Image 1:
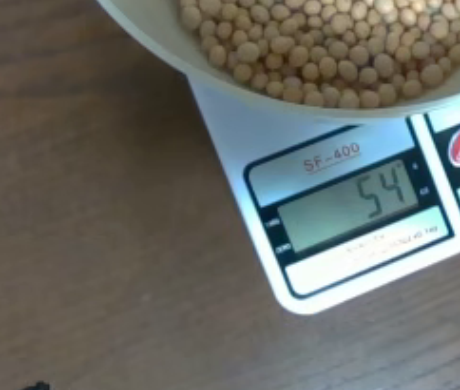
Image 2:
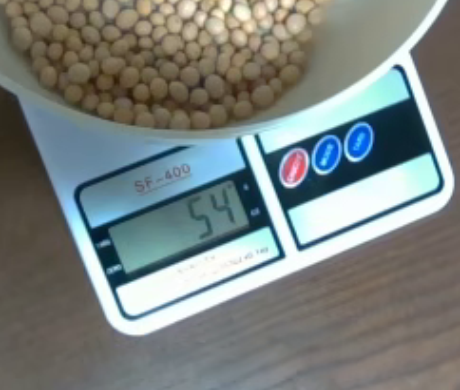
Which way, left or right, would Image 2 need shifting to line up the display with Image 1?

Right.

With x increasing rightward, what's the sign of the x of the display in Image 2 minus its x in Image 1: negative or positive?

Negative.

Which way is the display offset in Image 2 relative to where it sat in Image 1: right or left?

Left.

